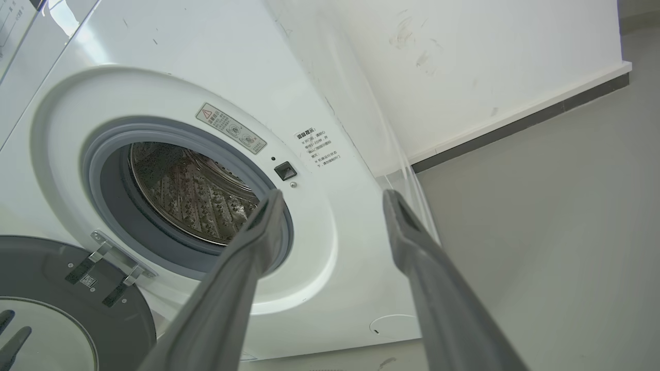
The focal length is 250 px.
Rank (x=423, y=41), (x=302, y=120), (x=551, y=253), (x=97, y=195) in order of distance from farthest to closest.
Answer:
(x=423, y=41) → (x=551, y=253) → (x=97, y=195) → (x=302, y=120)

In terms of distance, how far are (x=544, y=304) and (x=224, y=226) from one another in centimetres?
77.5

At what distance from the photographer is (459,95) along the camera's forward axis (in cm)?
79.1

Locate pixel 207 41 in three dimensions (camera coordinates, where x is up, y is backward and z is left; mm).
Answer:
(130, -232, 112)

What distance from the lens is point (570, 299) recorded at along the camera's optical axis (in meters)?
0.442

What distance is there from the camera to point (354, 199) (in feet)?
1.046

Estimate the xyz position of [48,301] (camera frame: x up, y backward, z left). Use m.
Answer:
(-0.202, -0.398, 0.471)

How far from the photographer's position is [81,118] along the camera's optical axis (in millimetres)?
316

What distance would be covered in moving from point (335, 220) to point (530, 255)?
1.593 feet

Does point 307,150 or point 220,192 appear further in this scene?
point 220,192

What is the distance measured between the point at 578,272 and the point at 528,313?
126 millimetres

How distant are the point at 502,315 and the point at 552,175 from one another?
0.402 m

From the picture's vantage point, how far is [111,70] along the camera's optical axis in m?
0.265

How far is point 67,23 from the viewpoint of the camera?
23.7cm

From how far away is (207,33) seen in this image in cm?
22.9

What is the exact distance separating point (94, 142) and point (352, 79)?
40.7cm

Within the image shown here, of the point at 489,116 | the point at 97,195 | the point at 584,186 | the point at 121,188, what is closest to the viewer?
the point at 97,195

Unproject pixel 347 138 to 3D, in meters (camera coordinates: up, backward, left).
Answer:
(0.047, -0.274, -0.021)

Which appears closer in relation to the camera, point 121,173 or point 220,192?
point 121,173

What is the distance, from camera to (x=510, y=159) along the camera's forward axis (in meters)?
0.766

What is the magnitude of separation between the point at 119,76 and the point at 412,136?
0.814m

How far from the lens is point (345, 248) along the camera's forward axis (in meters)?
0.373

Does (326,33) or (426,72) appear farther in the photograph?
(426,72)
